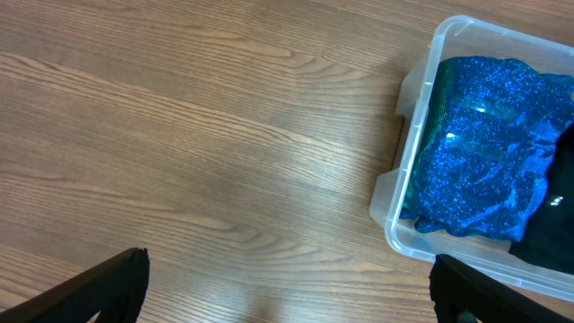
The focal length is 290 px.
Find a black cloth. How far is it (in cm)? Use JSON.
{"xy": [544, 248], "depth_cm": 34.5}
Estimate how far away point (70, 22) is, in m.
0.459
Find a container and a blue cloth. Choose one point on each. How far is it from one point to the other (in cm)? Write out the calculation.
Container: pixel (467, 37), depth ~ 33.8 cm
Blue cloth: pixel (500, 106), depth ~ 32.3 cm
Gap in the image plane ~ 8.9 cm
Depth gap = 33.8 - 32.3 = 1.5 cm
Total distance = sqrt(gap in the image plane**2 + depth gap**2) = sqrt(8.9**2 + 1.5**2) = 9.0 cm
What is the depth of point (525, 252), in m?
0.363
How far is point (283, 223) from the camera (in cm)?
44.8
